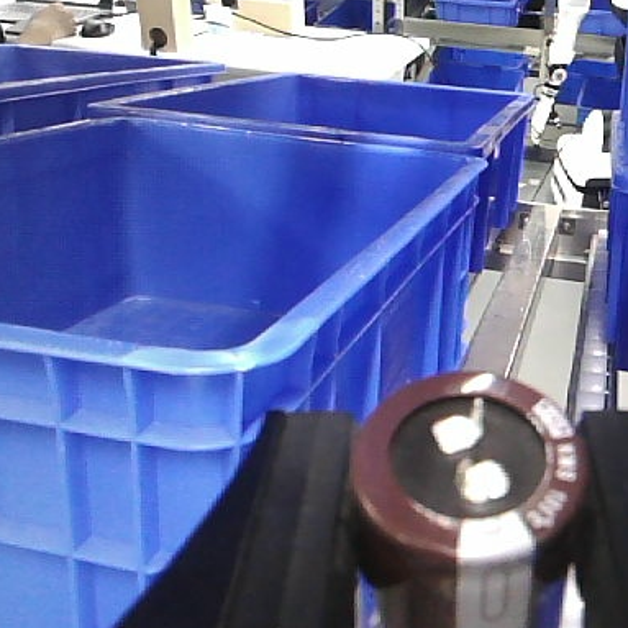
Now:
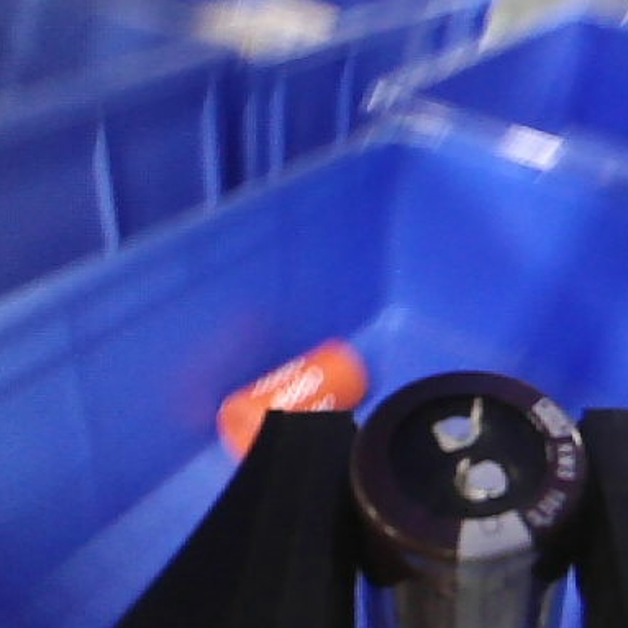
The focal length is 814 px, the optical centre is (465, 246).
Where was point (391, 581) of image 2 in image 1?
on the gripper
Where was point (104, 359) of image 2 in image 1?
out of view
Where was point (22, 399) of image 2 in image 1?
out of view
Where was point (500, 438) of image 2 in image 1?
on the gripper
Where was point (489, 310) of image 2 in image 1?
[219, 269]
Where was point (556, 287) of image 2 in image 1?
[270, 231]
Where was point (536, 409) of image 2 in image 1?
on the gripper
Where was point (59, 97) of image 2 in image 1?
out of view
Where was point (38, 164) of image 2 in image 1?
out of view
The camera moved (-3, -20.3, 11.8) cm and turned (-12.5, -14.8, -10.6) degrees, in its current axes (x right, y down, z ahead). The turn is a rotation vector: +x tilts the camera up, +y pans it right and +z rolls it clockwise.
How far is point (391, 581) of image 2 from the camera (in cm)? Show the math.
Match in image 1: it moves with the camera, so can't triangulate
Depth by eye: about 9.0 cm
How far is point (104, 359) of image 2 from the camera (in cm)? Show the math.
Match in image 1: out of view, so can't triangulate
Depth by eye: about 37.6 cm
